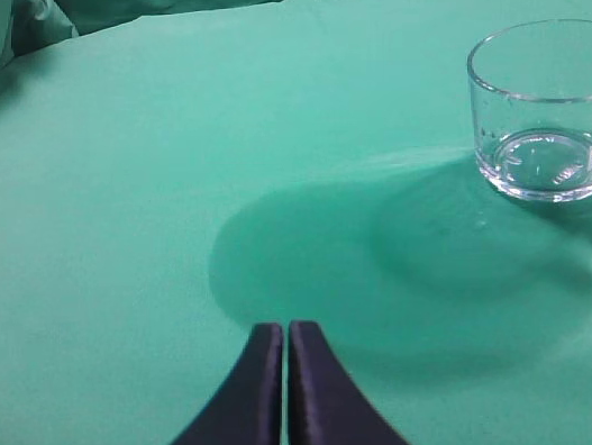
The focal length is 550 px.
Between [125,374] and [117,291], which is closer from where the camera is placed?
[125,374]

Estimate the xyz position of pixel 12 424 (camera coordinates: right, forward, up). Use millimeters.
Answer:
(-141, 274, -100)

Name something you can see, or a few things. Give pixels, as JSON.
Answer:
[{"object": "glass", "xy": [553, 112]}]

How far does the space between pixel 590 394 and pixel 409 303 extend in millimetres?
88

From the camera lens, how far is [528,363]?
25.4 centimetres

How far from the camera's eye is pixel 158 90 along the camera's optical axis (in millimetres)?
517

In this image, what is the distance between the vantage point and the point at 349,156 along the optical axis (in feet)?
1.30

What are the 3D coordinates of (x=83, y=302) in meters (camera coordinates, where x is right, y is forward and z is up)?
(-0.127, 0.329, -0.048)

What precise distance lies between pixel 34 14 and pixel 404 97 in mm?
422

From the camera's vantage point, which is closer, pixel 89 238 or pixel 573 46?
pixel 573 46

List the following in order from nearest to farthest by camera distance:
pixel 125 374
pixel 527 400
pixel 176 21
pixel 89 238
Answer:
pixel 527 400 < pixel 125 374 < pixel 89 238 < pixel 176 21

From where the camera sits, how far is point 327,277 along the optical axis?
0.32 metres

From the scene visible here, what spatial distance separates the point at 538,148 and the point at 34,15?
0.54 metres

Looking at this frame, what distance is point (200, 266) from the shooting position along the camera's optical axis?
13.23 inches

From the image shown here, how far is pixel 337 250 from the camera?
331mm

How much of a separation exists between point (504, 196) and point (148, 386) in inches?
9.08

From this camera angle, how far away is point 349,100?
17.80 inches

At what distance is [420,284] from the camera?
0.30 meters
